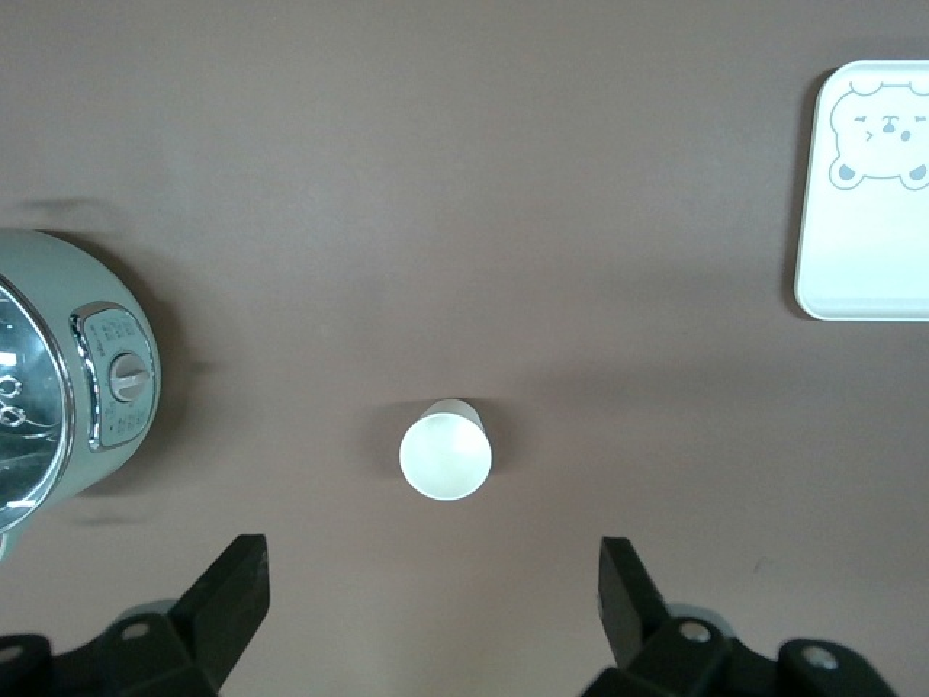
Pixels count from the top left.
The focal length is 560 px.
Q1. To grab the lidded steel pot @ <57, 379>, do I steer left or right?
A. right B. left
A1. B. left

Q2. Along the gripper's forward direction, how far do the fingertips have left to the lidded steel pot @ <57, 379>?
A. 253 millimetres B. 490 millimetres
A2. A. 253 millimetres

